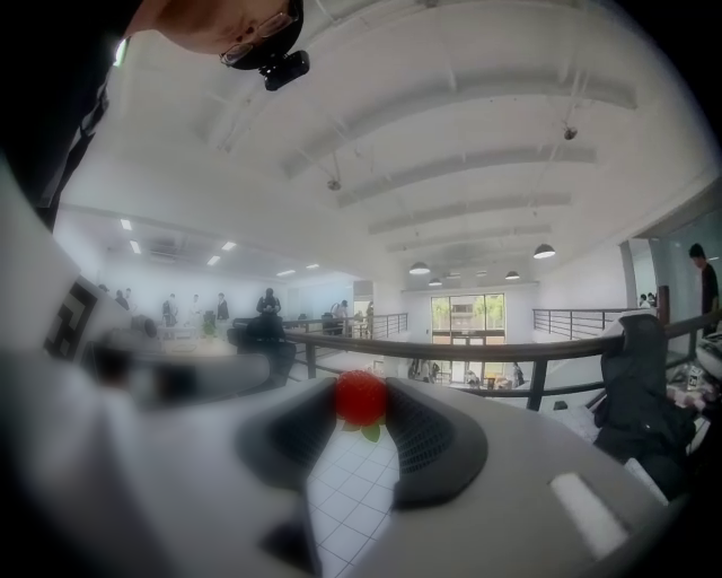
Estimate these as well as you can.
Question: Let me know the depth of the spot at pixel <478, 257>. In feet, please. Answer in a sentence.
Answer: Along the camera's viewing axis, the spot at pixel <478, 257> is 17.0ft out.

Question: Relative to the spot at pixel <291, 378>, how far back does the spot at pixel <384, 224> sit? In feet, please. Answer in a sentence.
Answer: The distance from the camera to the spot at pixel <384, 224> minus the distance to the spot at pixel <291, 378> comes out to 11.0ft.

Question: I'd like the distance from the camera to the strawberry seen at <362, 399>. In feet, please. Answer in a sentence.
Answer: The strawberry seen at <362, 399> sits 0.3ft from the camera.

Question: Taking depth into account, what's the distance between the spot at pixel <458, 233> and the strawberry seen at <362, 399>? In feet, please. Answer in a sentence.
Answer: The vector from the spot at pixel <458, 233> to the strawberry seen at <362, 399> has a length of 18.8ft.

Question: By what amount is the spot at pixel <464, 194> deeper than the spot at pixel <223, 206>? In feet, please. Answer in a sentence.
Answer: Measured from the camera, the spot at pixel <464, 194> sits behind the spot at pixel <223, 206> by 4.1ft.

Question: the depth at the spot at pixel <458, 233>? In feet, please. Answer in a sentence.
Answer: Seen from the camera, the spot at pixel <458, 233> lies at a depth of 15.2ft.

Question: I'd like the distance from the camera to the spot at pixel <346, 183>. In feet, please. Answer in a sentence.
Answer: From the look of it, the spot at pixel <346, 183> is 10.1ft from the camera.

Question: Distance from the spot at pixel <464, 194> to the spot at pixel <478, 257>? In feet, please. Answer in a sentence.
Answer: The 3D distance between the spot at pixel <478, 257> and the spot at pixel <464, 194> comes to 9.3ft.

